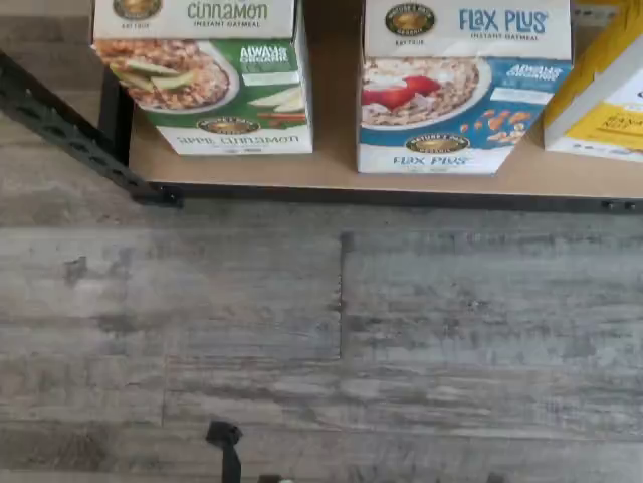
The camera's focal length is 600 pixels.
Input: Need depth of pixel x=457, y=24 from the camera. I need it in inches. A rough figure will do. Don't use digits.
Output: Fourteen inches.
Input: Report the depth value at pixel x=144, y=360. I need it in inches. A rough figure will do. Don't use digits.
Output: Twenty-five inches.
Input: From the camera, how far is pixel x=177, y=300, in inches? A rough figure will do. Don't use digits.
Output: Twenty-five inches.
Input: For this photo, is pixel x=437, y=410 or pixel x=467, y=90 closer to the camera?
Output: Pixel x=467, y=90.
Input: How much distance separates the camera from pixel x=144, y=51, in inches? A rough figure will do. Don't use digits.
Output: Fifteen inches.
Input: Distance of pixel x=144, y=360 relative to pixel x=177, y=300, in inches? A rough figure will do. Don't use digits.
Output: Three inches.
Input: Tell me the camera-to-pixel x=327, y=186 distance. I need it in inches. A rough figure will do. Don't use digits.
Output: Twenty-two inches.
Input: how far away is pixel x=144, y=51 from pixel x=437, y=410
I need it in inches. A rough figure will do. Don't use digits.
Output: Seventeen inches.
